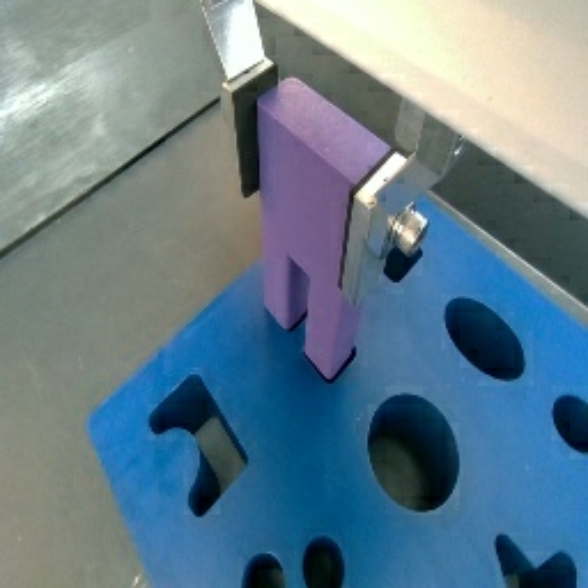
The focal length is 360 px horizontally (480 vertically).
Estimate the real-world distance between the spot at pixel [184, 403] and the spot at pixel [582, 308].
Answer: 28.1 centimeters
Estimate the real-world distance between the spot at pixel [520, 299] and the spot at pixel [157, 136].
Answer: 33.4 centimeters
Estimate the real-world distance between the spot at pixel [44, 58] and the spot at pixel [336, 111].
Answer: 32.5 centimeters
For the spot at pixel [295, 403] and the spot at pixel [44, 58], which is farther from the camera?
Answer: The spot at pixel [44, 58]
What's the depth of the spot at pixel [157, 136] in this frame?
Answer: 36.3 centimeters
